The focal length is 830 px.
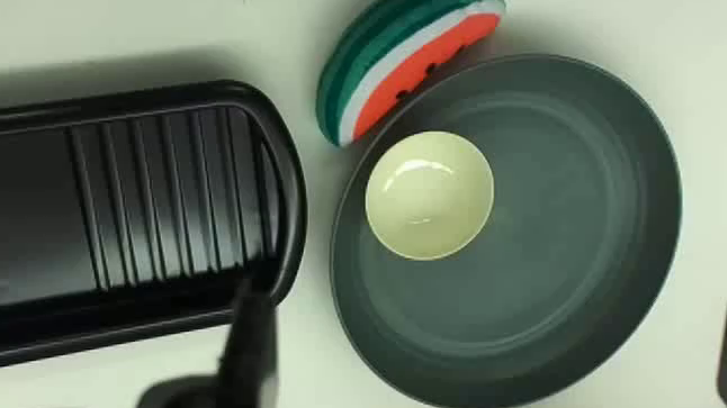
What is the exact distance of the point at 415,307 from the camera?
0.570 meters

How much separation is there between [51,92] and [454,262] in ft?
0.922

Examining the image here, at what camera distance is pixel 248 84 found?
0.481 m

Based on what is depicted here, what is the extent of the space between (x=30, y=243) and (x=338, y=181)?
0.642ft

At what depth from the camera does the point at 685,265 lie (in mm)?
631

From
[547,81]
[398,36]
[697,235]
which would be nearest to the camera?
[398,36]

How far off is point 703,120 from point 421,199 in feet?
0.723

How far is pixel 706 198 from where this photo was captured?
2.016ft

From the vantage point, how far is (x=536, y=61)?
50.3cm

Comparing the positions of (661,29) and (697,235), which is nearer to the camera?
(661,29)

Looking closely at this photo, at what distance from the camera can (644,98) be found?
0.570 metres

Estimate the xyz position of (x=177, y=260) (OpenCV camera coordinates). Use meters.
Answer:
(-0.121, 0.036, 0.529)

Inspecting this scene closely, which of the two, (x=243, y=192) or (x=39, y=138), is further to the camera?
(x=243, y=192)

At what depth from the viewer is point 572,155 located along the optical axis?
55.5cm

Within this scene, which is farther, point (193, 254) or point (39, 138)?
point (193, 254)

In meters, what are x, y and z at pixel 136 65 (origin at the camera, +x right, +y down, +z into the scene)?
(-0.133, -0.081, 0.482)

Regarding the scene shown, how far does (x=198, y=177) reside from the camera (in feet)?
1.691

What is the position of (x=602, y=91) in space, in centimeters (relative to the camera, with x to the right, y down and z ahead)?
(14.8, -7.0, 52.0)

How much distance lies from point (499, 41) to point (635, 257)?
0.183 metres

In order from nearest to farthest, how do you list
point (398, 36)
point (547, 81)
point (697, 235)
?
point (398, 36) → point (547, 81) → point (697, 235)

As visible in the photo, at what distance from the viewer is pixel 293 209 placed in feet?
1.682

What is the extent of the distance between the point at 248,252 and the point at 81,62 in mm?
158
